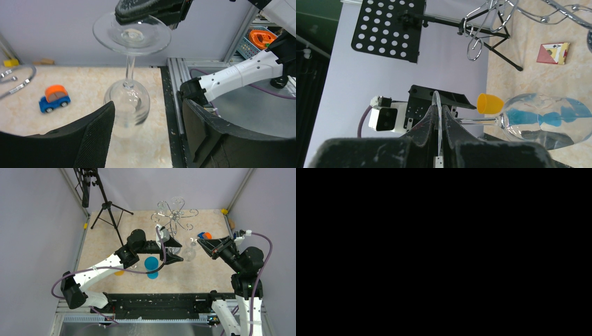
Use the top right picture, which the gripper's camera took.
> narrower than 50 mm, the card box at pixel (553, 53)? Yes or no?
no
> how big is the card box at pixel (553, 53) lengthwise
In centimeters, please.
I make the card box at pixel (553, 53) about 9 cm.
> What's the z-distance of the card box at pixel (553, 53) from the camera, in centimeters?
Looks like 48 cm.
